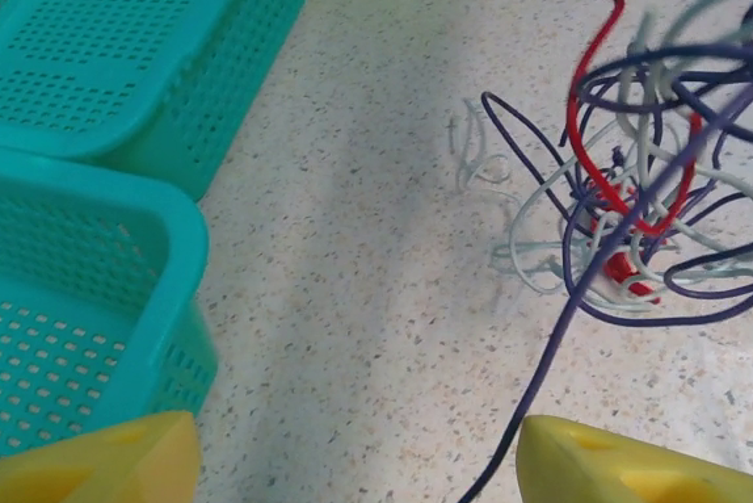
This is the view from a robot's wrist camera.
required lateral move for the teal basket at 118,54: left
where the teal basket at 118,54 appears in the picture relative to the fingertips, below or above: above
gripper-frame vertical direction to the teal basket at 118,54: up
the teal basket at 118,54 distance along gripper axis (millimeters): 357
